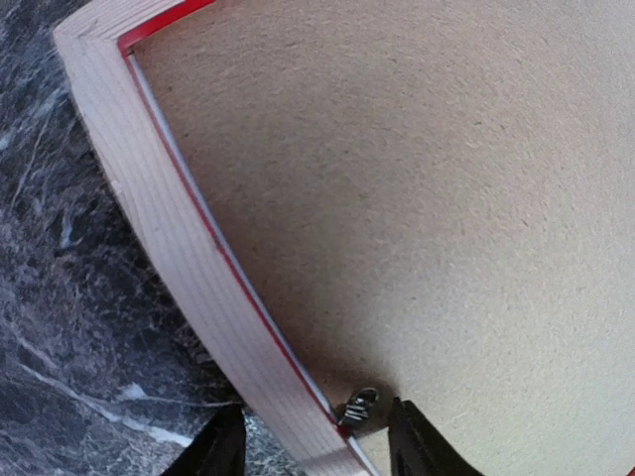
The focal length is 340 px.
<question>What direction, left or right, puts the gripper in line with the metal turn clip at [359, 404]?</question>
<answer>right</answer>
